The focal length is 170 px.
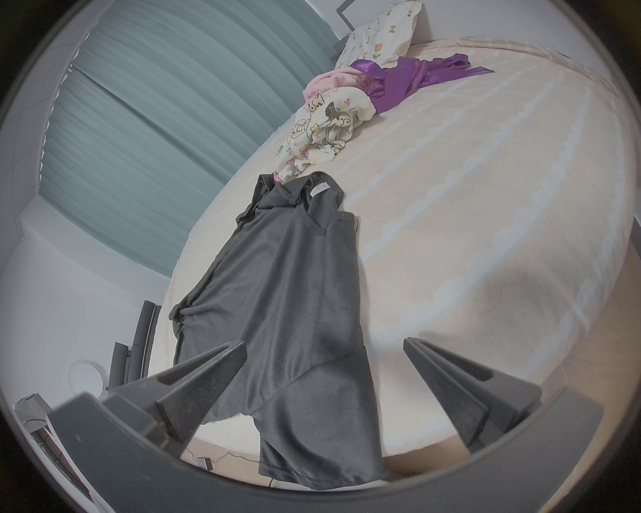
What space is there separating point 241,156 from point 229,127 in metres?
0.285

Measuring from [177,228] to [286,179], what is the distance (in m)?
2.026

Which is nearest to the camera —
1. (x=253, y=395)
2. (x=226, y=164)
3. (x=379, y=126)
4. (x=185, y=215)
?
(x=253, y=395)

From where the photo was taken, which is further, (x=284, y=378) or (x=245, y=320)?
(x=245, y=320)

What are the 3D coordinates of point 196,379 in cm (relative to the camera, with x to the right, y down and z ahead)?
(-4.8, 4.8, 4.9)

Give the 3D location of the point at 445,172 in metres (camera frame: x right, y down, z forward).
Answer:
(0.128, -0.085, 0.141)

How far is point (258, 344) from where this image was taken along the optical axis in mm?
188

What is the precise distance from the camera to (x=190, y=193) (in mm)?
1424

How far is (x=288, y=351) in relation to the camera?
0.157 metres

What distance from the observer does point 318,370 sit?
0.422 feet

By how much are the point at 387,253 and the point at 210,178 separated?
5.983 ft

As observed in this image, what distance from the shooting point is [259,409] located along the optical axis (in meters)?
0.141

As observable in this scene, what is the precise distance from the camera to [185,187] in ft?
4.466

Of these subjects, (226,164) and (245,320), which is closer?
(245,320)

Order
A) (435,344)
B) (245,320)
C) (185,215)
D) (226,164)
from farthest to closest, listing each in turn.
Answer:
(185,215)
(226,164)
(245,320)
(435,344)

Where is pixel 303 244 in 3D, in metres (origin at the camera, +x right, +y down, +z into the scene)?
(-0.021, -0.015, 0.220)

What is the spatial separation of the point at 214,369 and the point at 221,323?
0.252 meters

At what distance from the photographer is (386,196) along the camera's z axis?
0.177 meters

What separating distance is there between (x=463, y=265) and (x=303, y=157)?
0.331 m

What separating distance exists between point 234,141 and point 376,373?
1.751 m

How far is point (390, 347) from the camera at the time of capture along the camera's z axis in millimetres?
112

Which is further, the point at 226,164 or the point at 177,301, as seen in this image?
the point at 226,164

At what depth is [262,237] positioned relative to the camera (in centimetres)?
29.8
